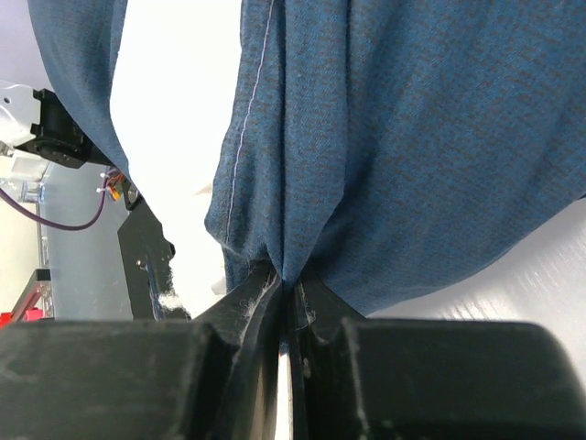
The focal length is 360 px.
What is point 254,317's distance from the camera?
0.263 ft

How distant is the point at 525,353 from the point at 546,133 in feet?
0.374

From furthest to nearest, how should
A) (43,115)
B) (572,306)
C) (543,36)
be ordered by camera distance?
(43,115) > (572,306) > (543,36)

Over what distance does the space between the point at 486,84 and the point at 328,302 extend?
8.3 cm

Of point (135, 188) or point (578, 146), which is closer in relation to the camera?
point (578, 146)

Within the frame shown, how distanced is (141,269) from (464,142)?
496 mm

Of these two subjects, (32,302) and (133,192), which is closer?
(133,192)

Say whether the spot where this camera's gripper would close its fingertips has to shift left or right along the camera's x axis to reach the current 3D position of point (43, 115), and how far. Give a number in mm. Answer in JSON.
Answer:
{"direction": "left", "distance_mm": 312}

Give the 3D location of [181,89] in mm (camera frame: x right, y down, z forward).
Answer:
(-40, -47, 133)

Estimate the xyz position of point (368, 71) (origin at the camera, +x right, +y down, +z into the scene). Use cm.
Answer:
(2.3, -4.3, 10.7)

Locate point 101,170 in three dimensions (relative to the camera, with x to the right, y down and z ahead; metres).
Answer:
(-0.350, -0.085, 0.659)

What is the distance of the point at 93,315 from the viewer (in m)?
0.629

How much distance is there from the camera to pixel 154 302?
48.6cm

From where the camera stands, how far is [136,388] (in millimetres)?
30

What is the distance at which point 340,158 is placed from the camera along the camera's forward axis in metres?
0.107

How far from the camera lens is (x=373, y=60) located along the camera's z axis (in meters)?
0.106

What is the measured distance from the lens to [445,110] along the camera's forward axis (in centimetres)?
11.3

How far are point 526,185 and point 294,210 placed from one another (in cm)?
8.6

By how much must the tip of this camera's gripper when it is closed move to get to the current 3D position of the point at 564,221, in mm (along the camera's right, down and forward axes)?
(150, -16, 43)

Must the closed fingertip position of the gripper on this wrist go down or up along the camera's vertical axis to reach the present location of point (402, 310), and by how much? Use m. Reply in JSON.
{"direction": "down", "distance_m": 0.047}

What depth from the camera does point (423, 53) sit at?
0.105 metres

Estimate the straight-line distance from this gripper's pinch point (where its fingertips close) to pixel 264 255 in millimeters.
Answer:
29

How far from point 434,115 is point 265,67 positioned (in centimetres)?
5.5

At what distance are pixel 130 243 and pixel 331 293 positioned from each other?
1.714 feet

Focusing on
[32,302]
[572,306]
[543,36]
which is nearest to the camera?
[543,36]

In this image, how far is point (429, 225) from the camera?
0.129m

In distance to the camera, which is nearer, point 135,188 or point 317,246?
point 317,246
